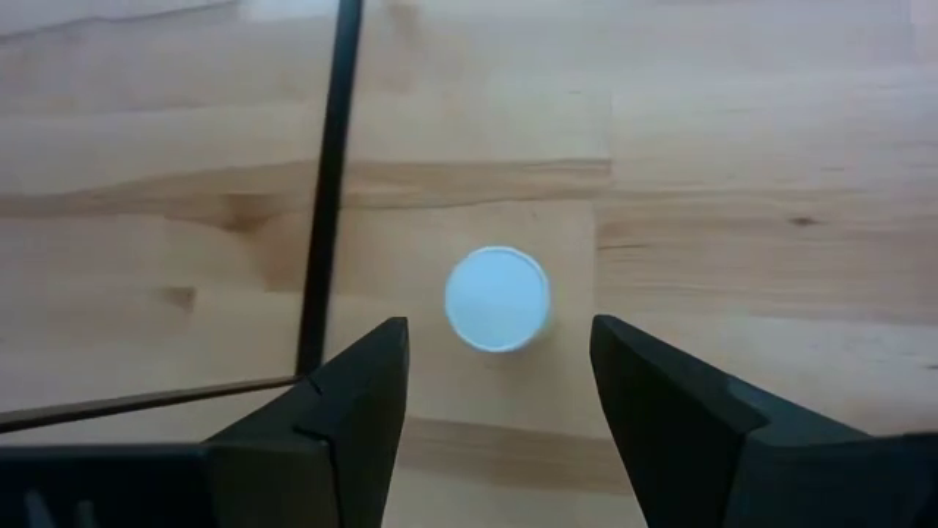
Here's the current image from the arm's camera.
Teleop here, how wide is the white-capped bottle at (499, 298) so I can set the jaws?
2.6 cm
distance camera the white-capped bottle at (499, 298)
11.8 cm
